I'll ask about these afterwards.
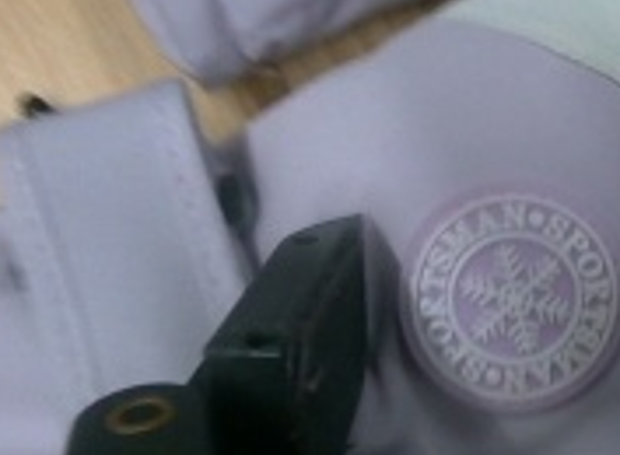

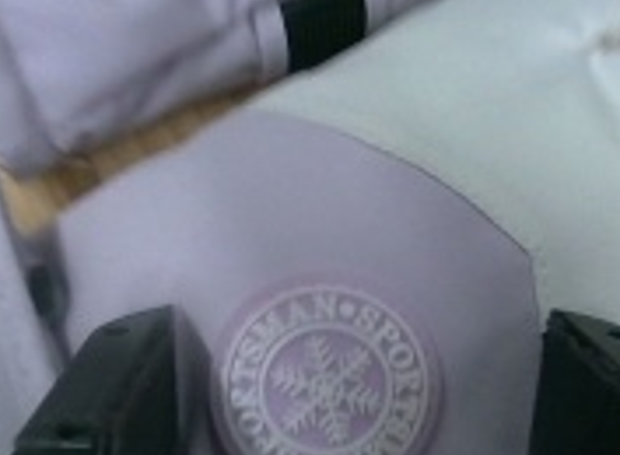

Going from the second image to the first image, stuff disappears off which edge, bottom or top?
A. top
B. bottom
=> A.
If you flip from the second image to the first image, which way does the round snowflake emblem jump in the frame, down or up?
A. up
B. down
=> A.
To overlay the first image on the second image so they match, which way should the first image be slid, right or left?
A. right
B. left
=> B.
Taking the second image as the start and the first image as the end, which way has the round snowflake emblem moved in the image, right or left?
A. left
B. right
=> B.
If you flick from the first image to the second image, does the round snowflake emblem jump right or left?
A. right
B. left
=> B.
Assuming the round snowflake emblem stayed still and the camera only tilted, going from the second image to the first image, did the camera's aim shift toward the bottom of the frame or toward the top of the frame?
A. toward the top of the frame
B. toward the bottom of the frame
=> B.
